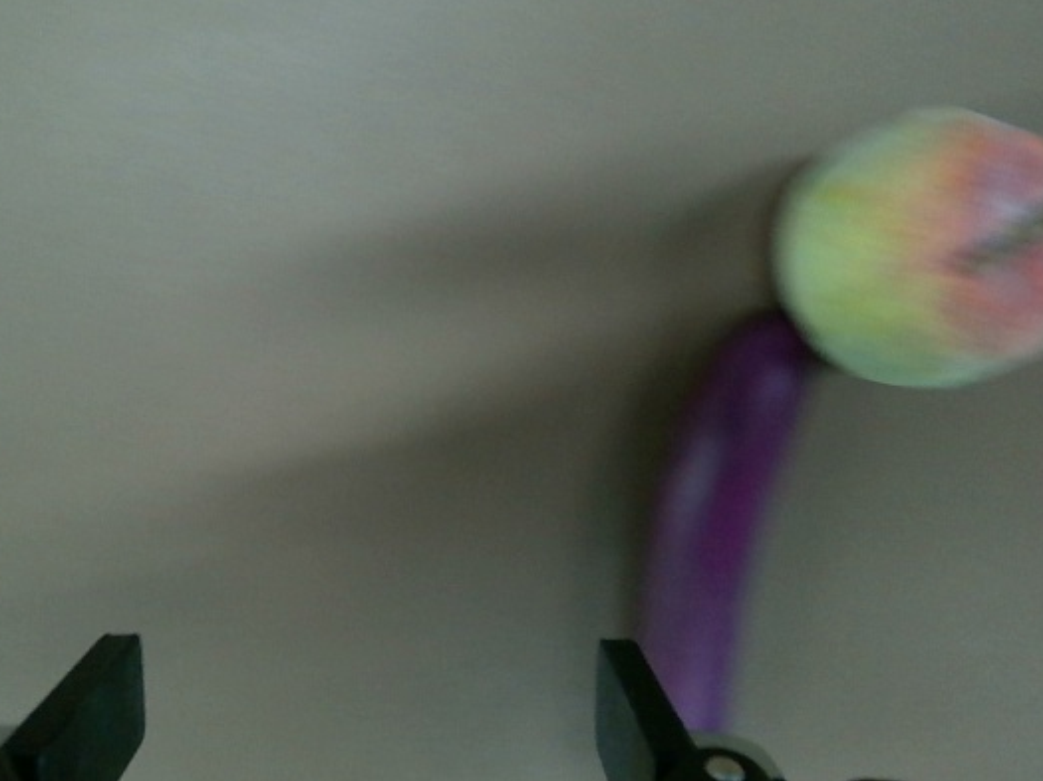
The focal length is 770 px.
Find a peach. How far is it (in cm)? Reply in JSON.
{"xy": [922, 245], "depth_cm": 20.7}
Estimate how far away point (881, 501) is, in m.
0.29
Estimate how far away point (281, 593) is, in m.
0.31
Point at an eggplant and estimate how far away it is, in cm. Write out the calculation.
Position in the image: (716, 533)
Endpoints: (659, 501), (759, 527)
Apparent size = sqrt((759 - 659)**2 + (527 - 501)**2) = 103 px
True size ~ 3.4 cm
Distance = focal length * true size / apparent size = 770 * 3.4 / 103 = 25.4 cm
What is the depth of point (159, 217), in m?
0.27
